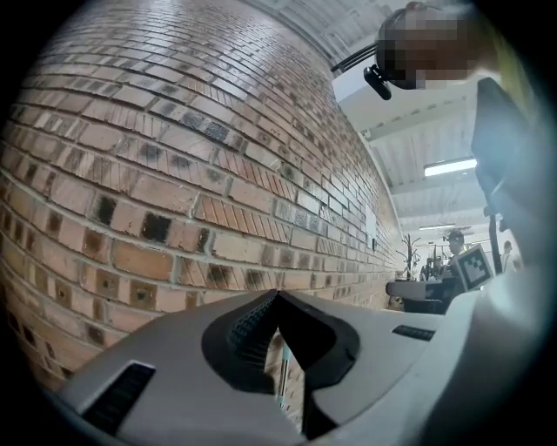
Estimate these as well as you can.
[request] What depth would a depth sensor at the camera report for the surface at [265, 178]? In m, please. Just the number.
[reply] 0.327
[request] Estimate depth: the surface at [159, 196]. In m, please. Just the number.
[reply] 0.184
[request] How far off is the surface at [180, 273] from whoever took this picture? In m, please. Just the number.
[reply] 0.195
[request] How far apart, point to point, are the surface at [277, 119] and the surface at [177, 251]? In m, please. Just the number.
[reply] 0.473
[request] Who's farther from the camera here, the surface at [309, 211] or the surface at [177, 251]?
[reply] surface at [309, 211]
[request] Would you say the surface at [240, 219] or the surface at [277, 119] is farther from the camera?
[reply] surface at [277, 119]
[request] Find the distance between the surface at [309, 211] and the surface at [240, 219]. In m, please. Just the number.
[reply] 0.235
[request] Tell me the distance between the surface at [180, 273] and the surface at [265, 178]. In m, please. Just the number.
[reply] 0.283
